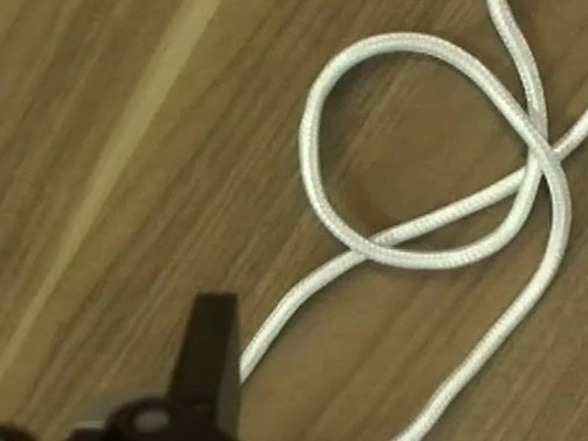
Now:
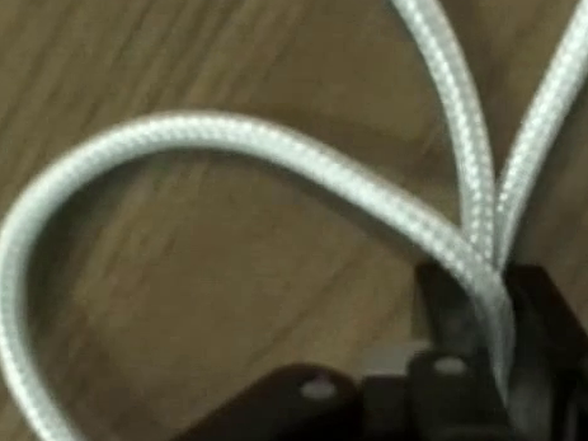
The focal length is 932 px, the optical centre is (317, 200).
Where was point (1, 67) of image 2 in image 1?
[296, 77]
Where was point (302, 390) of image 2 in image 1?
on the gripper
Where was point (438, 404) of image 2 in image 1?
on the gripper
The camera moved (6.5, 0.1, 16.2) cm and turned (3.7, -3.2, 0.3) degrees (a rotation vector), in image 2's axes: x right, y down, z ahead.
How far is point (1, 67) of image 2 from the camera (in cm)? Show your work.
Same point in image 1: (296, 77)
Lens distortion: small
Corrected for the turn = (296, 77) rotated by (-3.7, 3.2, -0.3) degrees = (348, 138)
Shift in x = 348 - 1 = 347 px
Pixels from centre = 348 - 317 = 31 px
Depth = (focal length * move right - pixels from centre * move ahead) / shift = (932 * 6.5 - 31 * 16.2) / 347 = (6058 - 502.2) / 347 = 5555.8 / 347 = 16.0 cm
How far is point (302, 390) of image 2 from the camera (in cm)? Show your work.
Same point in image 1: it moves with the camera, so can't triangulate
Estimated depth ~ 11.8 cm
